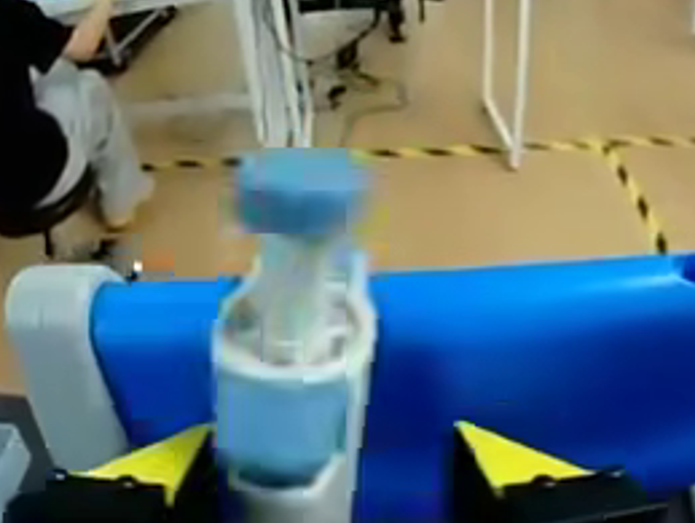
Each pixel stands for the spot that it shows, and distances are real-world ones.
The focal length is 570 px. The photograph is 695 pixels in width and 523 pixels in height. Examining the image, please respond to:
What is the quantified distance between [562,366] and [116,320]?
9.2 centimetres

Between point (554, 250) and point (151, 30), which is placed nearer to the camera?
point (554, 250)

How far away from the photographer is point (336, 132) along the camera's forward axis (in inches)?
84.46

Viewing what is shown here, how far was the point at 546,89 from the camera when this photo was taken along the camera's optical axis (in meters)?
2.25

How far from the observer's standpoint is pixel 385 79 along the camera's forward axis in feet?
7.99

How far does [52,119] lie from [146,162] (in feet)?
2.84

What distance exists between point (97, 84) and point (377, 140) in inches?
40.01

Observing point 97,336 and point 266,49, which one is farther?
point 266,49

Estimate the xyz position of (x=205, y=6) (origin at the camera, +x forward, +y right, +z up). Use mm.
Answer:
(3494, -960, 1715)

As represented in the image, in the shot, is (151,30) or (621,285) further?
(151,30)

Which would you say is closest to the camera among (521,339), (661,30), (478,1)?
(521,339)

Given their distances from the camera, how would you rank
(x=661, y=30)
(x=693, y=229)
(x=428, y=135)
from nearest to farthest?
(x=693, y=229), (x=428, y=135), (x=661, y=30)

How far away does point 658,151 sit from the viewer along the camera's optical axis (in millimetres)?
1883

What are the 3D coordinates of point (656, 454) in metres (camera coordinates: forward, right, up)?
(0.122, 0.077, -0.050)

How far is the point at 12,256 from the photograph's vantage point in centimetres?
178.9

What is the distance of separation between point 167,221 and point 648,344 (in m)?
1.85

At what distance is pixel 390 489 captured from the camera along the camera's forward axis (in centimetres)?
12.9

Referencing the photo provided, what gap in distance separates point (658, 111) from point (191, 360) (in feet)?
8.11

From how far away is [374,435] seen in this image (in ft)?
0.40

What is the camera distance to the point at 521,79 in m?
1.63

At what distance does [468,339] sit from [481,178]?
5.949 feet

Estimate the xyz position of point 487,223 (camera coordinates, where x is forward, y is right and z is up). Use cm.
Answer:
(168.6, 42.2, 11.0)

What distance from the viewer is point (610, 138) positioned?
1.97m
